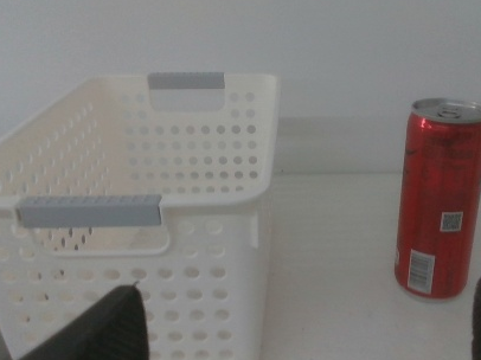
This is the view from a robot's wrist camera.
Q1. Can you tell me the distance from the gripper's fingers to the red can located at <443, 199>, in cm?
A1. 26.4 centimeters

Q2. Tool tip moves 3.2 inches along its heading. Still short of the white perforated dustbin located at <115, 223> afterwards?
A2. Yes

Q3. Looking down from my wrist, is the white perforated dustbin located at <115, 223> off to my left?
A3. Yes

